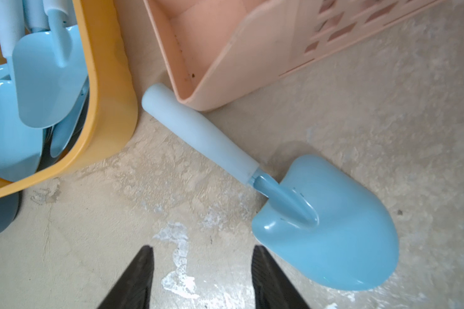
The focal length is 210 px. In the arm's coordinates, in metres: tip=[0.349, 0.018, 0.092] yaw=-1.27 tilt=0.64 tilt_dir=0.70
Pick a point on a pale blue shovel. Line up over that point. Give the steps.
Pale blue shovel: pixel (326, 226)
Going straight down, the gripper lands at: (231, 222)
Error right in the image ≈ 0.064 m
Error up in the image ≈ 0.006 m
Image right, in the arm's axes = (cos(yaw), sin(yaw)) = (cos(-1.27), sin(-1.27)) = (0.296, -0.955)
Image up, in the arm's axes = (-sin(yaw), cos(yaw)) = (0.955, 0.296)
Move = error right × image right + error up × image up = 0.064 × (0.296, -0.955) + 0.006 × (0.955, 0.296) = (0.025, -0.059) m
New position = tip + move = (0.349, 0.018) + (0.025, -0.059) = (0.374, -0.041) m
Length of the move = √(0.025² + (-0.059)²) = 0.064 m
Lined up to begin with (within 0.02 m)? 0.064 ≥ 0.02, so no
